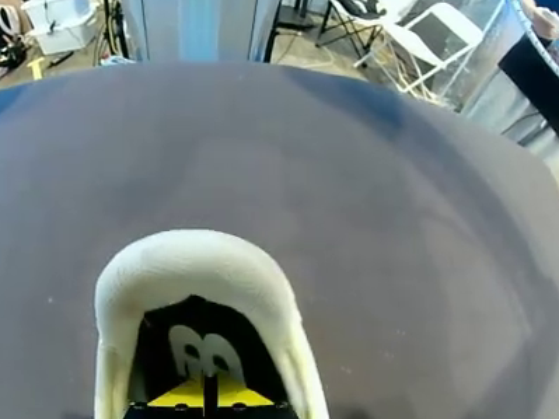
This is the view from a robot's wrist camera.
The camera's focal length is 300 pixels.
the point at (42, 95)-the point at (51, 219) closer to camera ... The point at (51, 219).
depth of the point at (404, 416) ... 156 mm.
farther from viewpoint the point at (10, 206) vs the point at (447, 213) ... The point at (447, 213).
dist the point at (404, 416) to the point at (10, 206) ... 332 mm.
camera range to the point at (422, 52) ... 1447 mm.
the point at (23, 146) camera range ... 187 mm.
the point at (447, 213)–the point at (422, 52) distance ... 1688 mm.
